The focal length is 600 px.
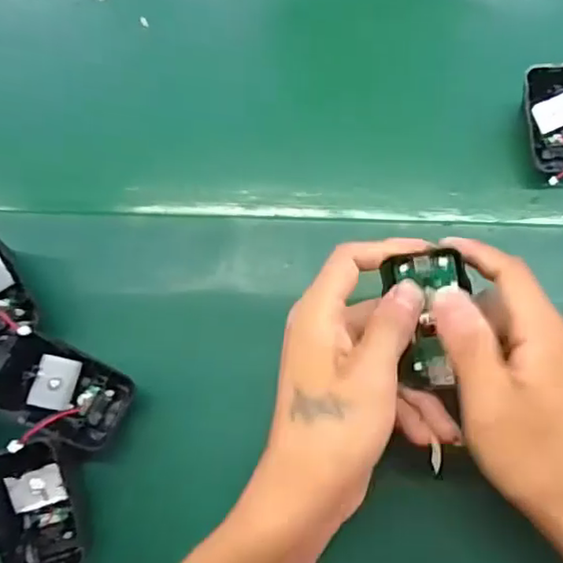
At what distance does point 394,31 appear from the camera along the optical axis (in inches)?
27.31

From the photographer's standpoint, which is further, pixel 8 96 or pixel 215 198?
pixel 215 198

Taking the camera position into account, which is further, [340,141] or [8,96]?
[340,141]

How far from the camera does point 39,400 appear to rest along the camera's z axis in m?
0.364

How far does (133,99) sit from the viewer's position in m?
0.637

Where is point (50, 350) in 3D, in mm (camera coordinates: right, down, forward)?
(-122, 35, 358)

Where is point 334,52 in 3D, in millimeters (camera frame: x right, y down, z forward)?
(64, -274, 697)

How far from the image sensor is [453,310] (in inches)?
11.02

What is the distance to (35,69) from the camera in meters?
0.568

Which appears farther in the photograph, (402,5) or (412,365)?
(402,5)

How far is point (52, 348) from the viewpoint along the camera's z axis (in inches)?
14.10

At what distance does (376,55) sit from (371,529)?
1.821ft

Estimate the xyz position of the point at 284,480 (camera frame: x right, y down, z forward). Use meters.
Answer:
(0.003, 0.084, 0.269)

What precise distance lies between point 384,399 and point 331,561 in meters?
0.116

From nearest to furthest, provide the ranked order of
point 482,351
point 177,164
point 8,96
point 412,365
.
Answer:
point 482,351
point 412,365
point 8,96
point 177,164

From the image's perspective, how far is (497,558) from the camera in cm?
32.8

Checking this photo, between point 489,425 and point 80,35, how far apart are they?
20.58 inches

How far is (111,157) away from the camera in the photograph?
2.068ft

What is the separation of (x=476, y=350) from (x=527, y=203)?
0.532 feet

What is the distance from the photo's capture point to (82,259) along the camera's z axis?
1.333 feet

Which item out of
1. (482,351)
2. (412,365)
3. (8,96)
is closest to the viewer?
(482,351)

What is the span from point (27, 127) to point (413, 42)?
43.3cm

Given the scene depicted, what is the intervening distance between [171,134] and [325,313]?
0.435m
